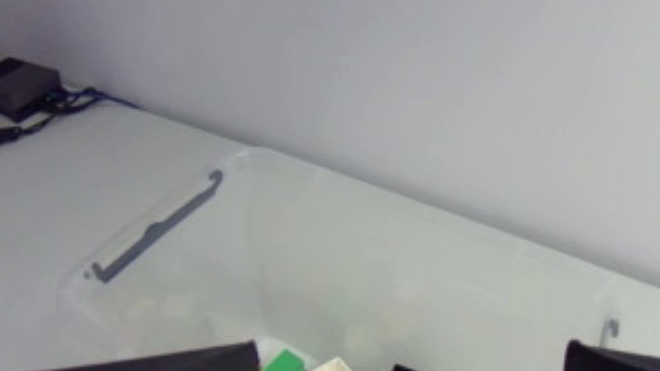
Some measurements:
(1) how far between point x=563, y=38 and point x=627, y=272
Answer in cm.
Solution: About 29.4 cm apart.
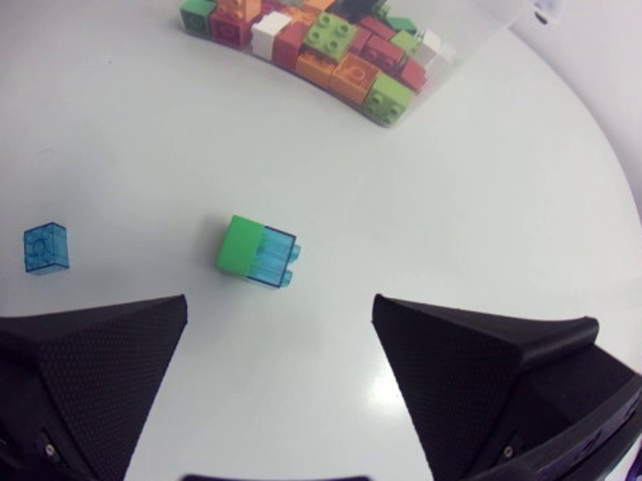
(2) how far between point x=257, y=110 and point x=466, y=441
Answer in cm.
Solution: About 23.6 cm apart.
